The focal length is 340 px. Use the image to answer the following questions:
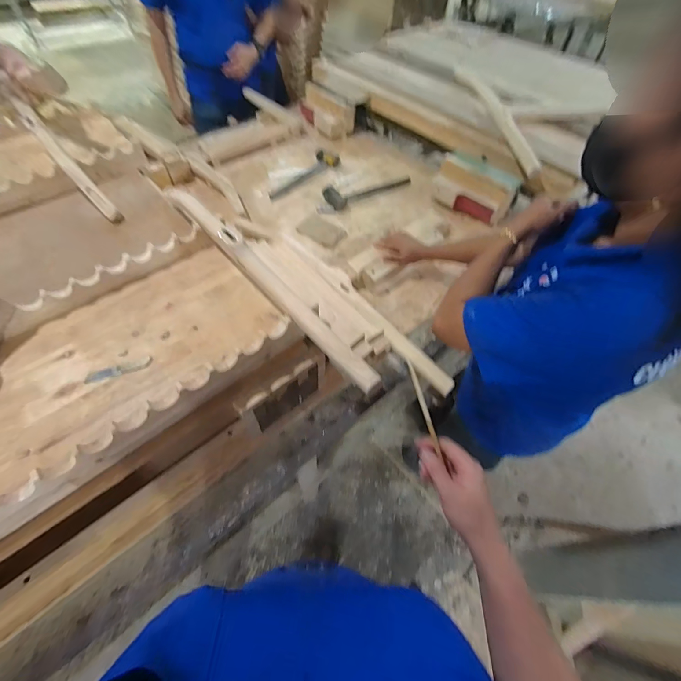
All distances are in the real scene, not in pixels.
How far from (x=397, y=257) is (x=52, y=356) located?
77.6cm

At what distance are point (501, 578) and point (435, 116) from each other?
1.434 meters

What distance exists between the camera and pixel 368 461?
1431 mm

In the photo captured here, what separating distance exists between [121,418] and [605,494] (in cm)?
172.3

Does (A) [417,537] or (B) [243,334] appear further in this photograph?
(A) [417,537]

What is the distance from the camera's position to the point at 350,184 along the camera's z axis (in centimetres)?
125.0

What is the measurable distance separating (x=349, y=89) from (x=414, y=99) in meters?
0.260

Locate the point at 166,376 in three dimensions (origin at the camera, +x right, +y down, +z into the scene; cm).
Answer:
(-29.4, 6.1, 57.8)

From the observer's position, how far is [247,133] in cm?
139.4

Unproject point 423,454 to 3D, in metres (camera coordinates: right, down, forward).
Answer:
(0.104, 0.143, 0.429)

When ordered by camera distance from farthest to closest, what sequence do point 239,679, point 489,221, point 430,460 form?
1. point 489,221
2. point 430,460
3. point 239,679

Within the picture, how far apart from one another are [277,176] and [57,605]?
126.8cm

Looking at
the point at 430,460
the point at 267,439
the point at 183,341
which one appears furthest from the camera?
the point at 267,439

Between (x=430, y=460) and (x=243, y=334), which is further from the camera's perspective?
(x=243, y=334)

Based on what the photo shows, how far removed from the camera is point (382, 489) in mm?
1369

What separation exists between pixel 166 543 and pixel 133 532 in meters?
0.060

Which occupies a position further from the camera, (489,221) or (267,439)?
(489,221)

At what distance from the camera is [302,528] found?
4.179ft

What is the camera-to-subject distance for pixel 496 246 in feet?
1.946

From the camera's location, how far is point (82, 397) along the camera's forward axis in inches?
21.66

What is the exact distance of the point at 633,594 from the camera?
0.845 metres

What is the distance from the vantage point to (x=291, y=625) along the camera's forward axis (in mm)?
269

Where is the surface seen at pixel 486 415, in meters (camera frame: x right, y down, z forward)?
(0.321, 0.165, 0.750)
